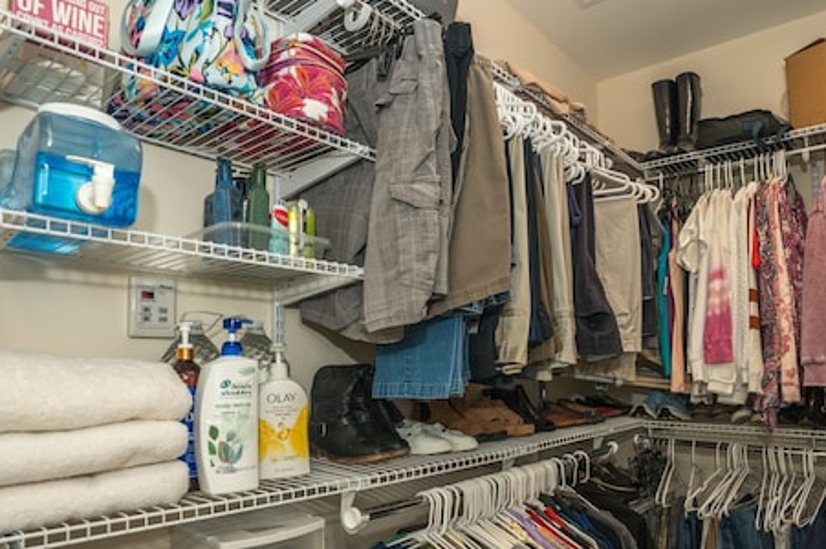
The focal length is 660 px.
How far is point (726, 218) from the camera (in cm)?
203.8
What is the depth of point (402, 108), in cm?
120.4
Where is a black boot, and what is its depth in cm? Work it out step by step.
Pixel: (348, 418)
Edge pixels: (319, 368), (374, 460)
Size in pixels = √((374 − 319)² + (460 − 368)²) = 107 px
True size ≈ 21.5 cm
Depth = focal length × true size ÷ size in pixels = 660 × 21.5 ÷ 107 = 132.6 cm
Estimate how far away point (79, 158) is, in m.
0.89
